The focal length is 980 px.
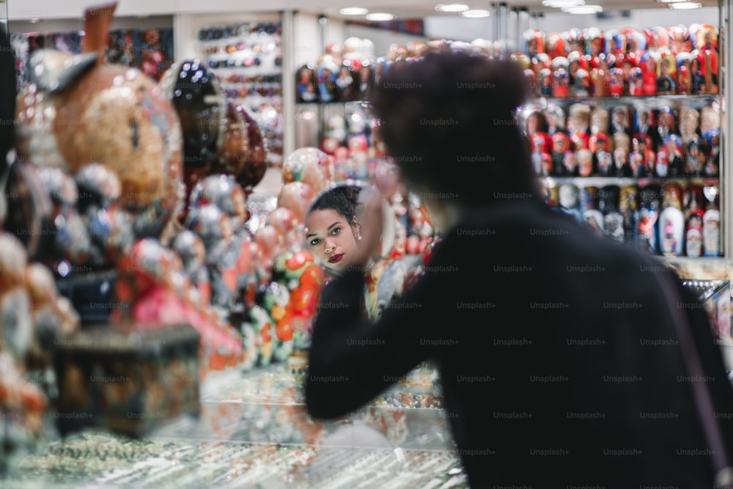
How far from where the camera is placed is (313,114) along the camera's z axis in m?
5.54

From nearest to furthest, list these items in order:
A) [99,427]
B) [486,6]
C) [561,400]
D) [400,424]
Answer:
[561,400] → [99,427] → [400,424] → [486,6]

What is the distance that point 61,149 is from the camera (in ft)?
4.33

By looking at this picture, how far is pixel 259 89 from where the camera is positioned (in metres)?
5.39

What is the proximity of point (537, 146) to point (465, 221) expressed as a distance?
4.36 m

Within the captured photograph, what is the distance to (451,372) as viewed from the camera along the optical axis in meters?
1.17

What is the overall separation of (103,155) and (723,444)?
880 mm

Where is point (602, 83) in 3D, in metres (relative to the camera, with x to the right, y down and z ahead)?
(1.27, -0.86, 5.29)

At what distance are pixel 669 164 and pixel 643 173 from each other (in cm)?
14

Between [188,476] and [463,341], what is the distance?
0.67 metres

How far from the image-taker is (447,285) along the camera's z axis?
1.12 m

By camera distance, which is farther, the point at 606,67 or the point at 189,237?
the point at 606,67

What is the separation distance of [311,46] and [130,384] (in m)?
4.34

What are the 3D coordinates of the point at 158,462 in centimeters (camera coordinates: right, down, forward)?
(-34, 36, 162)

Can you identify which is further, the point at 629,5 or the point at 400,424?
the point at 629,5

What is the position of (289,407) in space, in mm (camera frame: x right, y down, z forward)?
(-138, 294, 1778)

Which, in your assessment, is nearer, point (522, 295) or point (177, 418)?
point (522, 295)

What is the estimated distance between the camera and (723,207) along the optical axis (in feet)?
16.6

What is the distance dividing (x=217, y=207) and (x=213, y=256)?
87mm

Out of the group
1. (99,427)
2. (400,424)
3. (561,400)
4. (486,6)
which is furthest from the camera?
(486,6)

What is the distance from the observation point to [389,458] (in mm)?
1697

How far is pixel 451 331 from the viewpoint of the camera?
3.70ft

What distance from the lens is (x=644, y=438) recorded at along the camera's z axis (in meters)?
1.11
